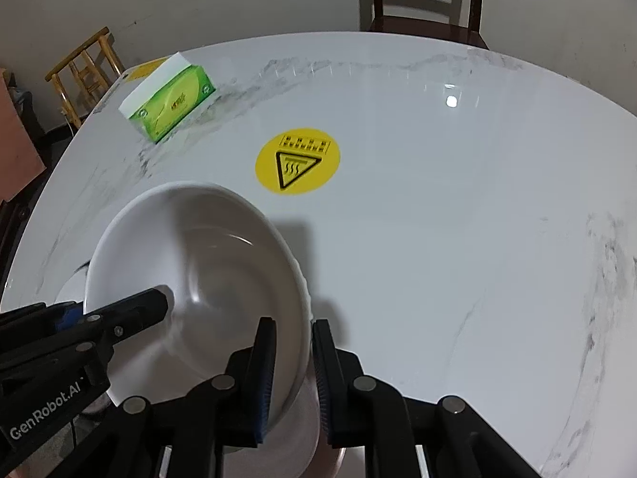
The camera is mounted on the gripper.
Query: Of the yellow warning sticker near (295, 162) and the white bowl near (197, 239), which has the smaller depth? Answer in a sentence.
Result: The white bowl is the nearer one.
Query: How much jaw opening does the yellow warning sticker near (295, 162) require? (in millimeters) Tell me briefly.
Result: The yellow warning sticker near (295, 162): about 98 millimeters.
